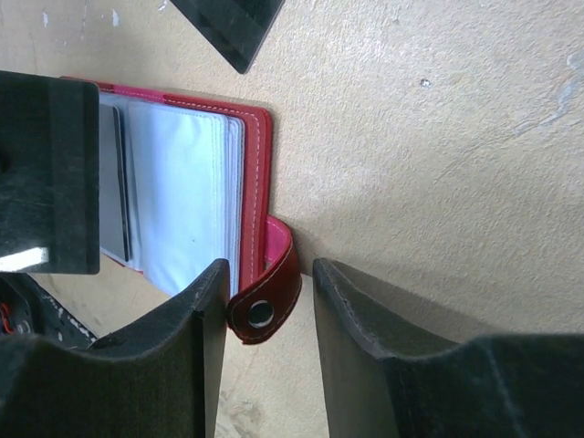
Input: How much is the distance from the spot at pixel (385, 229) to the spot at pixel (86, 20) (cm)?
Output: 18.4 centimeters
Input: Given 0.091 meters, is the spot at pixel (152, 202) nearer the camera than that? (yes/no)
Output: no
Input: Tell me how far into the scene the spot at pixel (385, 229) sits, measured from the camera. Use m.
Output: 0.133 meters
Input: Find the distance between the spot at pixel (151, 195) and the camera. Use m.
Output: 0.192 meters
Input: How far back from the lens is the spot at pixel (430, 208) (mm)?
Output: 122 millimeters
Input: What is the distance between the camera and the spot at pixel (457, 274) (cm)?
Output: 12.3 centimeters
